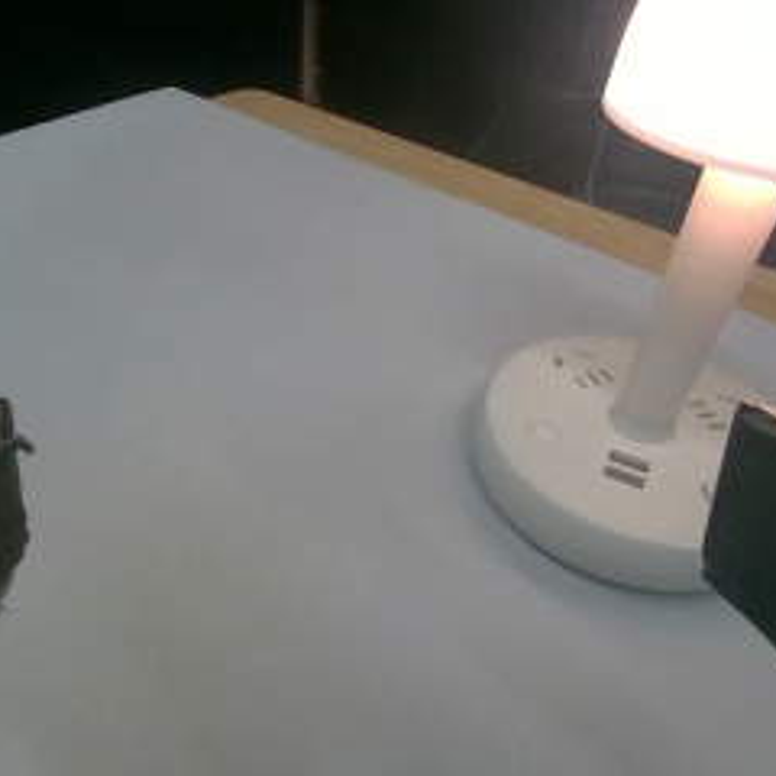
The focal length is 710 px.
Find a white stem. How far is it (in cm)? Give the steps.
Pixel: (742, 202)
Endpoints: (662, 288), (726, 319)
Apparent span = √((726 - 662)² + (319 - 288)²) = 71 px
Real span ≈ 2.1 cm
Depth = focal length · real span / apparent span = 710 · 2.1 / 71 = 21.0 cm
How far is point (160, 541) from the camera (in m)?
0.258
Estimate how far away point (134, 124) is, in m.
0.577
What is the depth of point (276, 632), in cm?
23.0
